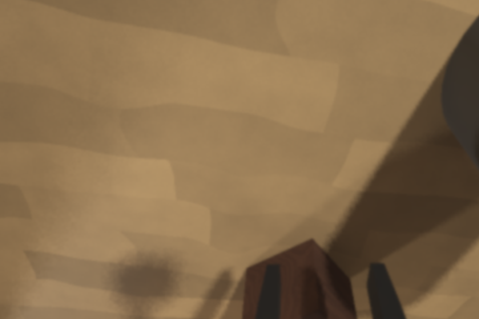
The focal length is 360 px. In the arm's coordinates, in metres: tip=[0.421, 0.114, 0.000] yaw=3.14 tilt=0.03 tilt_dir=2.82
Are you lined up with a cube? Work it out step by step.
Cube: at (306, 307)
Going straight down, the gripper lands at: (313, 176)
Offset right in the picture ≈ -0.006 m
Offset up in the picture ≈ -0.050 m
Picture right, in the arm's axes = (cos(yaw), sin(yaw)) = (cos(3.14), sin(3.14)) = (-1.000, 0.002)
Picture up, in the arm's axes = (-sin(yaw), cos(yaw)) = (-0.002, -1.000)
Move = offset right · picture right + offset up · picture up = -0.006 · (-1.000, 0.002) + (-0.050) · (-0.002, -1.000) = (0.006, 0.050) m
Goal = tip + move = (0.421, 0.114) + (0.006, 0.050) = (0.427, 0.164) m
Distance to move = √(0.006² + 0.050²) = 0.050 m
Lined up (within 0.02 m)? 0.050 ≥ 0.02, so no
